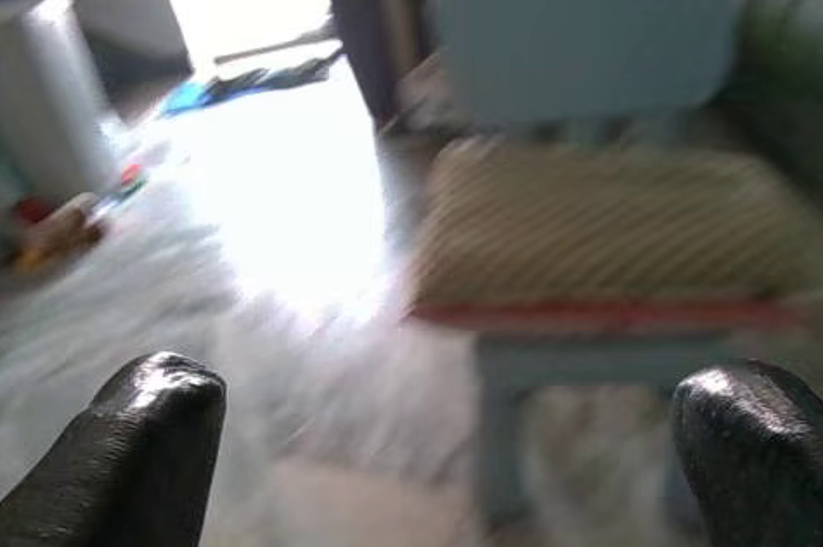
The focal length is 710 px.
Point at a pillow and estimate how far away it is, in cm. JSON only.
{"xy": [543, 236], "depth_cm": 81.7}
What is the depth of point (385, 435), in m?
1.194
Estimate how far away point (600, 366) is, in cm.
83.5
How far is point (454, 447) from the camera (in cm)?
114.5
